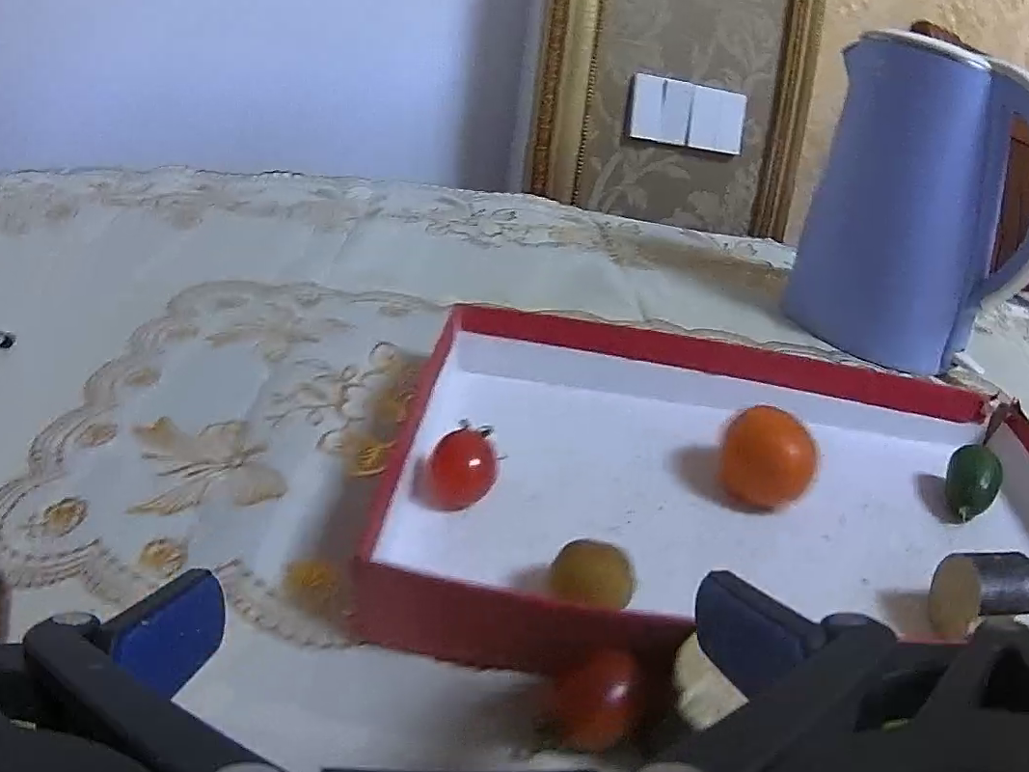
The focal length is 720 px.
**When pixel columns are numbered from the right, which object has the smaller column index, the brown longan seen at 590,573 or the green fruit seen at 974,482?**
The green fruit

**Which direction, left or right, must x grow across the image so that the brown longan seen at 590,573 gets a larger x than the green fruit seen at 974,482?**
Left

